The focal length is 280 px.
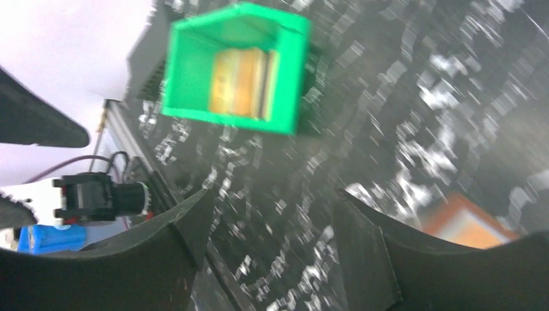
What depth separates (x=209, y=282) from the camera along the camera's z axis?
421 millimetres

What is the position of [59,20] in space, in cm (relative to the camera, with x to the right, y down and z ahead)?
(-42.7, -27.3, 54.9)

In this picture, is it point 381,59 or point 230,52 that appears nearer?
point 381,59

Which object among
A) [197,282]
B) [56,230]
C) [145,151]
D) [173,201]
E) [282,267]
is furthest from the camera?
[56,230]

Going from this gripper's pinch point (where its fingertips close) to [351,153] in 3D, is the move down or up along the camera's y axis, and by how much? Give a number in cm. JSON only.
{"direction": "up", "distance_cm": 2.3}

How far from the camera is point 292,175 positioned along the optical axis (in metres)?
0.33

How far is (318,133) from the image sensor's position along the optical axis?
0.30 meters

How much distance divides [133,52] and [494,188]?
621mm

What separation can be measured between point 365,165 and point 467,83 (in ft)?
0.34

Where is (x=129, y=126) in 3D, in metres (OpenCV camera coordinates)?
(-0.327, -0.073, 0.626)

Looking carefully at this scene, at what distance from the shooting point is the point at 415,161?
0.789 feet

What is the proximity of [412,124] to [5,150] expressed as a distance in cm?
83.3

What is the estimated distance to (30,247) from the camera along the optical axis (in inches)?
27.94

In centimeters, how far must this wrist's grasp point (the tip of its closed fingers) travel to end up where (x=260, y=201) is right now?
21.1

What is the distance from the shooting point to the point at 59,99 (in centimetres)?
63.5

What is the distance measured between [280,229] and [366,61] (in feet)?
0.68

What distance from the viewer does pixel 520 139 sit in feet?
0.65

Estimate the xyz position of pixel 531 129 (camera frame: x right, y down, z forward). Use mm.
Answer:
(178, -20, 193)

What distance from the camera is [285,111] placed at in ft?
0.96

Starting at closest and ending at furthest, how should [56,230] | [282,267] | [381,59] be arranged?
[381,59] < [282,267] < [56,230]

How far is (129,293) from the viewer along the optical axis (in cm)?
6.5

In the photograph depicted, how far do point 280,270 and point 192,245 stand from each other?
24.3cm

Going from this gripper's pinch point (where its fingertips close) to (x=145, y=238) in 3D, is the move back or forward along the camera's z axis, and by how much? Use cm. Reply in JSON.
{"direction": "back", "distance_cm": 6.7}

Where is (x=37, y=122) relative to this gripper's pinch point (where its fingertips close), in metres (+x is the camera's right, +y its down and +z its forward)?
(-0.140, -0.040, 0.024)

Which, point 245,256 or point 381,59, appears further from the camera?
point 245,256

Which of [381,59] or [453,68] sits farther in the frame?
[381,59]

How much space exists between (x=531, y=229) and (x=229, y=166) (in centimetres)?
32.0
